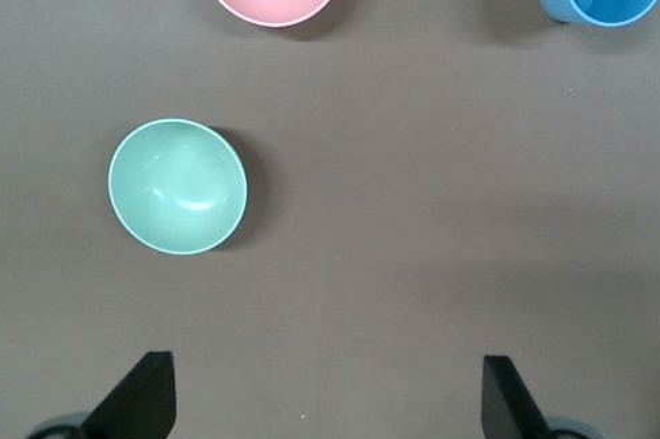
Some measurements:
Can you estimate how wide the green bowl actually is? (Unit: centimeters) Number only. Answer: 13.1
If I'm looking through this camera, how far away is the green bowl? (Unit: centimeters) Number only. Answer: 55.2
